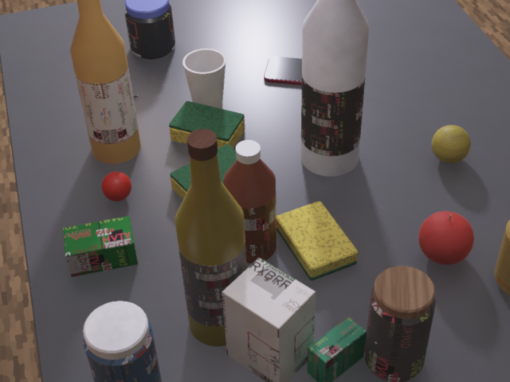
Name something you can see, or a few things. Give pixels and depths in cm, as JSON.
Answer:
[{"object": "cup", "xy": [205, 83], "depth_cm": 128.2}, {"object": "jar", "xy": [399, 323], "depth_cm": 88.2}]

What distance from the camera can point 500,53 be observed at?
4.709 ft

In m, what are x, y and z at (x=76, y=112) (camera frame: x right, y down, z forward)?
(-0.293, -0.128, 1.349)

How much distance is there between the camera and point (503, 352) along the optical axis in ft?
3.250

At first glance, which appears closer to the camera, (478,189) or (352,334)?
(352,334)

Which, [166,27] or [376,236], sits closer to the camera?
[376,236]

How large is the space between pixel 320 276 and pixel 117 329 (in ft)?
1.030

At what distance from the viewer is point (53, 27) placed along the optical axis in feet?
5.037

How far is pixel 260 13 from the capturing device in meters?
1.549

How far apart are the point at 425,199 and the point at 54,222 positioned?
53.0cm

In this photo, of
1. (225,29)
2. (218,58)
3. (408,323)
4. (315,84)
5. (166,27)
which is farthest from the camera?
(225,29)

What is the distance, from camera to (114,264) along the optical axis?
3.596ft

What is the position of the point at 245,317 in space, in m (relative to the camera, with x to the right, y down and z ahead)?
(-0.010, 0.141, 0.911)

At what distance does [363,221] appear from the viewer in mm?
1153

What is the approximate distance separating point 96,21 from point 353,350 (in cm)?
54.9

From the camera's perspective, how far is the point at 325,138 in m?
1.172

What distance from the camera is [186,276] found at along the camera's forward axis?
0.937m

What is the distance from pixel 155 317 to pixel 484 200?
49.5 centimetres
